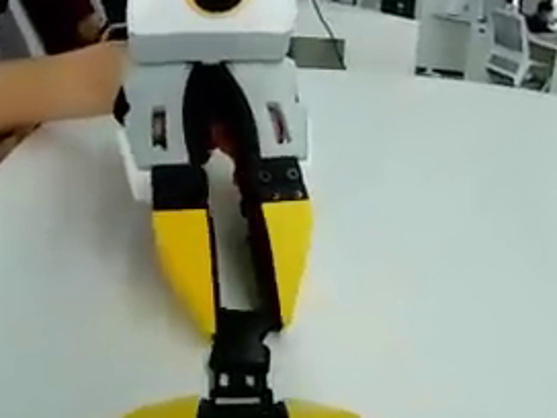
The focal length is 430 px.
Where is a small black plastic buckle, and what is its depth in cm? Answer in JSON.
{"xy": [240, 400], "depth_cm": 12.7}
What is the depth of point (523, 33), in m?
2.53
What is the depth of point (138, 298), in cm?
17.3
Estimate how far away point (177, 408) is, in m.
0.10
